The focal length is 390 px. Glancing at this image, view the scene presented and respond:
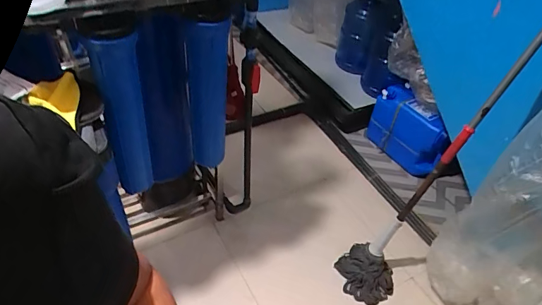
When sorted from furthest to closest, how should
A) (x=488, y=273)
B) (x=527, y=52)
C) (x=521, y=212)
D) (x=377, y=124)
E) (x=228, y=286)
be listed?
(x=377, y=124)
(x=228, y=286)
(x=488, y=273)
(x=521, y=212)
(x=527, y=52)

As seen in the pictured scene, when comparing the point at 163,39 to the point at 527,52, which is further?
the point at 163,39

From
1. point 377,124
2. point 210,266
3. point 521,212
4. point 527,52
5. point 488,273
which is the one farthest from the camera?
point 377,124

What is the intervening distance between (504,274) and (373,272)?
1.425ft

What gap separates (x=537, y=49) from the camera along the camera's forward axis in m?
1.040

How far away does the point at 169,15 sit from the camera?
1.087 meters

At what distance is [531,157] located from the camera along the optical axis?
1.087 m

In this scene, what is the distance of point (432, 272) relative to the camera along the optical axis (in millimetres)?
1491

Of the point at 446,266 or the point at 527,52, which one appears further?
the point at 446,266

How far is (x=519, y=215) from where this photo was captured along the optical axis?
3.848 ft

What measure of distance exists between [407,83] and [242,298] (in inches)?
48.07

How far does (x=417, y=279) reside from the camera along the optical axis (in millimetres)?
1576

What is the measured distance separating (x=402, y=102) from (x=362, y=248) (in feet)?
2.652

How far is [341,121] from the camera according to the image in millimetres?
2184

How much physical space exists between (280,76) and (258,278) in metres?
1.494

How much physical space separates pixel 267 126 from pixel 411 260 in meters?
0.968

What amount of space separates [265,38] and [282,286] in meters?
1.868

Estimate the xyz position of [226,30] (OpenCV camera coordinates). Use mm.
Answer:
(-127, -353, 1136)

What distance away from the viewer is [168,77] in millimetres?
1292

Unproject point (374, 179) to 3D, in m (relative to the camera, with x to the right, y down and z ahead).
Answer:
(0.506, 0.133, 1.930)

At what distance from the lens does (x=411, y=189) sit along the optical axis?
1.916m

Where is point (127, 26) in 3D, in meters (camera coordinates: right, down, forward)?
(-0.328, -0.287, 0.900)

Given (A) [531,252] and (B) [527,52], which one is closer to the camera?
(B) [527,52]
